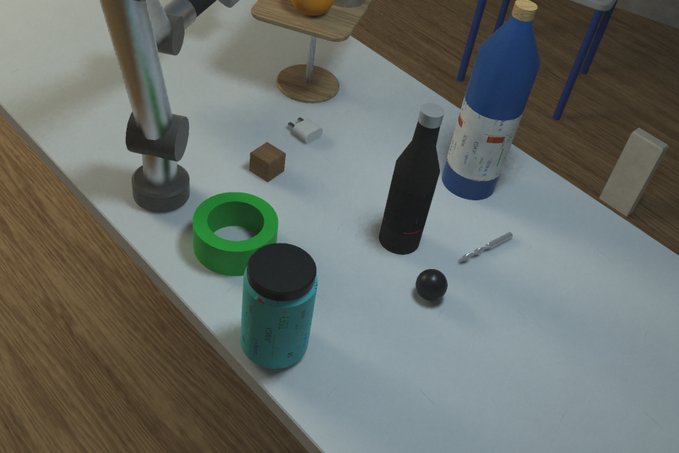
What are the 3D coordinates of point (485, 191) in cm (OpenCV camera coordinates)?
(22.8, -5.5, 115.5)

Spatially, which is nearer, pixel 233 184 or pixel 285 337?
pixel 285 337

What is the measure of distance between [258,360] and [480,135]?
18.23 inches

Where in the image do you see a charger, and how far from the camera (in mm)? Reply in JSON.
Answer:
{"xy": [306, 130], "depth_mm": 1202}

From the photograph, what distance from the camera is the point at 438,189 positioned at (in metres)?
1.17

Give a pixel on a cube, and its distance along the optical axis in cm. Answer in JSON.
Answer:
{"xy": [267, 161], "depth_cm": 110.8}

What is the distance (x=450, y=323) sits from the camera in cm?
98.0

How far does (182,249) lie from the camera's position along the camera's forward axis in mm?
1014

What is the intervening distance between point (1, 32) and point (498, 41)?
2.916 ft

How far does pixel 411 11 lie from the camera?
10.203 feet

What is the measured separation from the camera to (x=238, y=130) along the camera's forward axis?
1214mm

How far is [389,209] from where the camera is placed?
1020 millimetres

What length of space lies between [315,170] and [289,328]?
385 mm

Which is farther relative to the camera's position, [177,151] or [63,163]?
[63,163]

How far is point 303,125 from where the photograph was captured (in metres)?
1.21

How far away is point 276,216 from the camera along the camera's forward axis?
39.88 inches

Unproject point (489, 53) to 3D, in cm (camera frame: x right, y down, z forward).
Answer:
(20.4, -23.6, 101.0)

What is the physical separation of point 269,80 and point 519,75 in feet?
1.62
